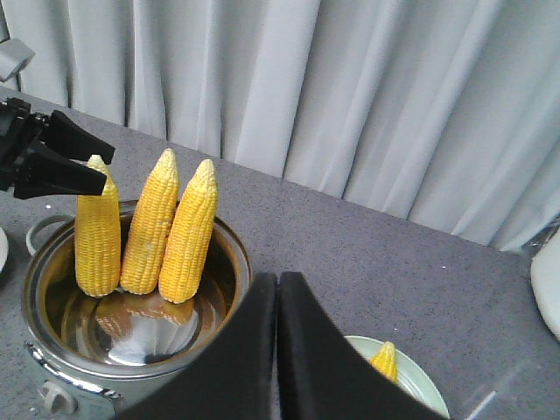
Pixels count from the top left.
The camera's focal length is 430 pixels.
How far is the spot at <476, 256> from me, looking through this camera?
29.6in
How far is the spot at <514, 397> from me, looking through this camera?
22.3in
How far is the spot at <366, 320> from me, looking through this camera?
24.6in
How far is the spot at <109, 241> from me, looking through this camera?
18.3in
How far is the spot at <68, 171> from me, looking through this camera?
15.5in
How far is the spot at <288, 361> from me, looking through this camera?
3.2in
